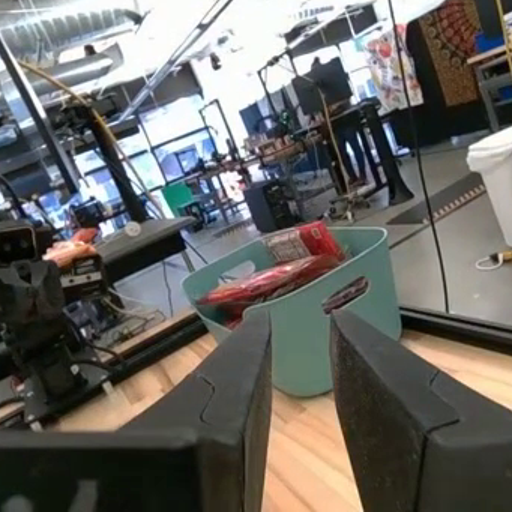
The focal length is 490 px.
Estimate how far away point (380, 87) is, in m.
5.645
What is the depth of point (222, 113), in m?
5.535
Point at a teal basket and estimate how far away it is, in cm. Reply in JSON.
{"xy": [298, 316], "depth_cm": 46.3}
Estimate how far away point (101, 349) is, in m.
0.798
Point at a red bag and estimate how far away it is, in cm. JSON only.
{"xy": [274, 281], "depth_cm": 56.8}
